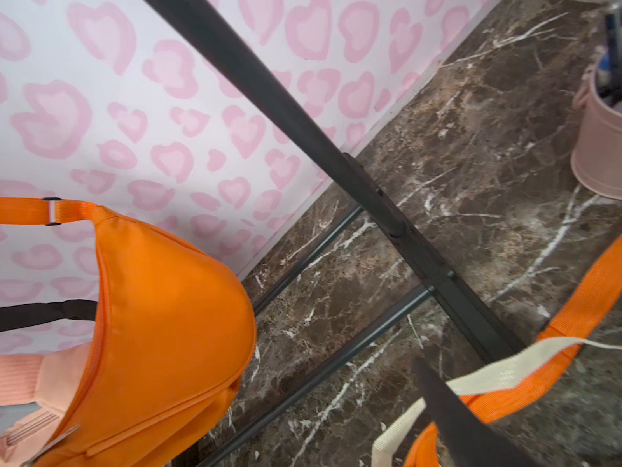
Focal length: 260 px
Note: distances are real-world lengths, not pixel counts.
est. distance the spot at (557, 20) to the spot at (256, 353) = 22.3 inches
farther of the spot at (557, 20) and the spot at (612, 283) = the spot at (557, 20)
viewer distance to the spot at (59, 14) = 10.2 inches
the spot at (612, 283)–the spot at (567, 427) distance = 4.5 inches
